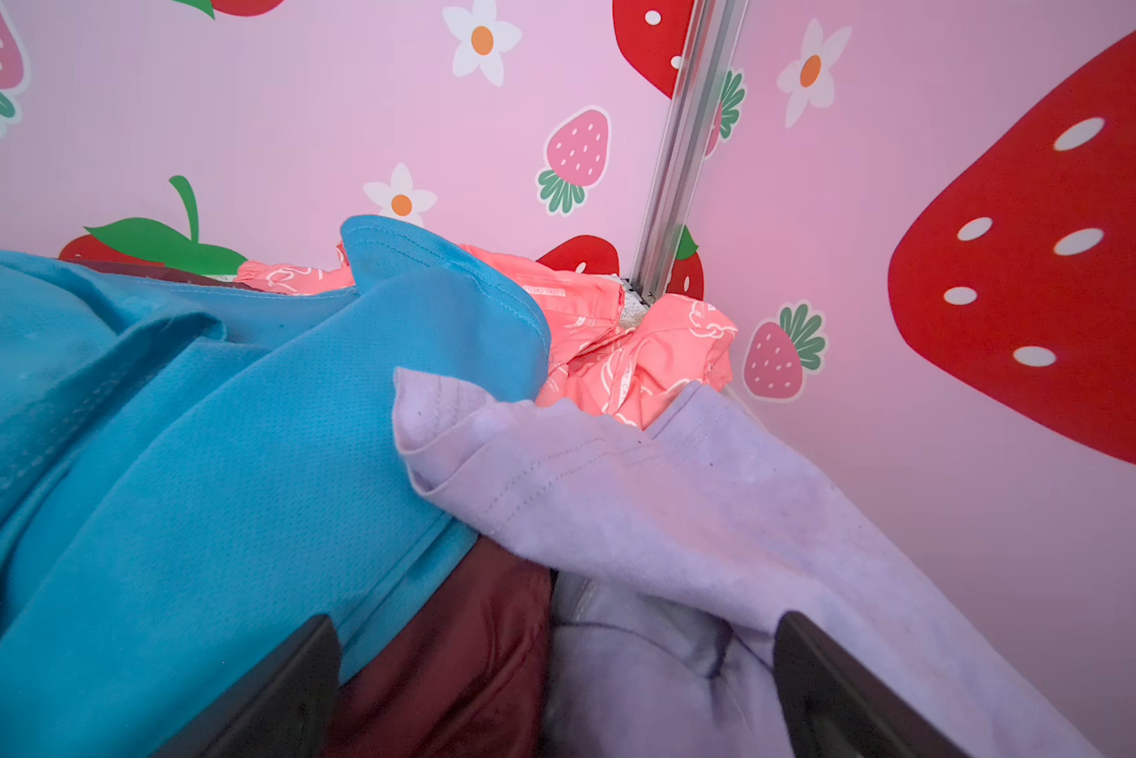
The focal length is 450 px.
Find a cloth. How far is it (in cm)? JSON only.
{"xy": [438, 715], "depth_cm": 11.1}
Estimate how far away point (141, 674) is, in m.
0.09
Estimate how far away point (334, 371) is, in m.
0.14
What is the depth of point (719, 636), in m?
0.15
